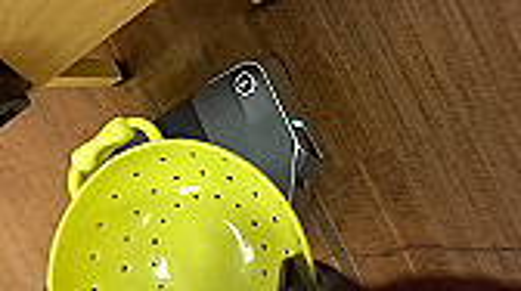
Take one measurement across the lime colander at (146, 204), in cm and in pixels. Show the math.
True size ≈ 11.2 cm
Opposite edges: (69, 204), (289, 204)
Size in pixels = 289 - 69 = 220 px
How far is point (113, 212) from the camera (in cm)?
15.0
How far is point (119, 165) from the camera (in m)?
0.142
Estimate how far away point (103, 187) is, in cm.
14.3
